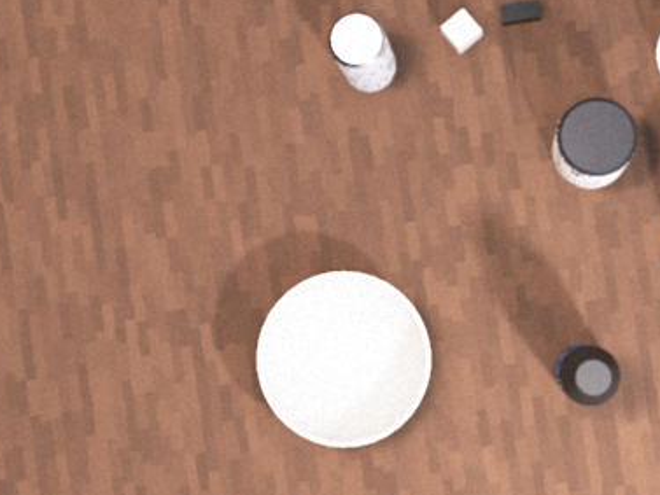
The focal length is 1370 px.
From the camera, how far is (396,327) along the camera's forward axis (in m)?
1.364

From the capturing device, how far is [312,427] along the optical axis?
134.5cm

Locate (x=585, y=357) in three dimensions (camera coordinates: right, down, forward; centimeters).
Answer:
(22.6, 9.8, 121.1)

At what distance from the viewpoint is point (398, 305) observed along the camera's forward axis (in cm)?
134.4

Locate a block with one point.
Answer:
[461,30]

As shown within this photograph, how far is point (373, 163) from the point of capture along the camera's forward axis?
54.77 inches

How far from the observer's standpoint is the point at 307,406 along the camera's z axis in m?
1.365

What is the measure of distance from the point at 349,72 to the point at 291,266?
21.6 cm

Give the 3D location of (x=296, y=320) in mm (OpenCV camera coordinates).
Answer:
(-33, 73, 1371)

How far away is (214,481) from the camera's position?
139.2 cm

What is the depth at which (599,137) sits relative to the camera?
125.5 cm

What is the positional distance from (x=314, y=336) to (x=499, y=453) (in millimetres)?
218

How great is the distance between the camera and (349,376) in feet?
4.519

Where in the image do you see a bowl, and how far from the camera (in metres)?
(344, 359), 1.379 metres
